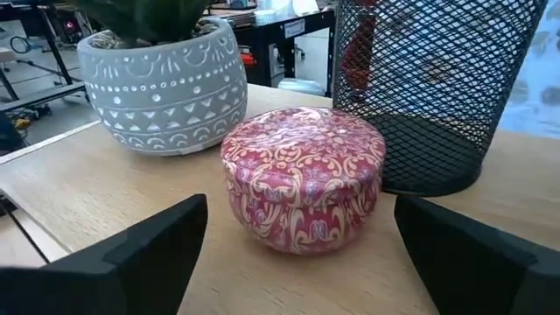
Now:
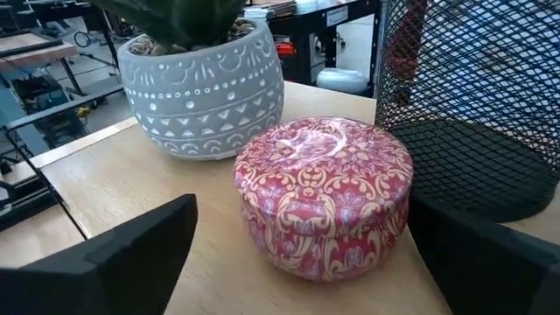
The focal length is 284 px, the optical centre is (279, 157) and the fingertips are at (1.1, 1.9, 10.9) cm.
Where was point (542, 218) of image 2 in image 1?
[478, 191]
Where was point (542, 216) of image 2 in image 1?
[478, 190]
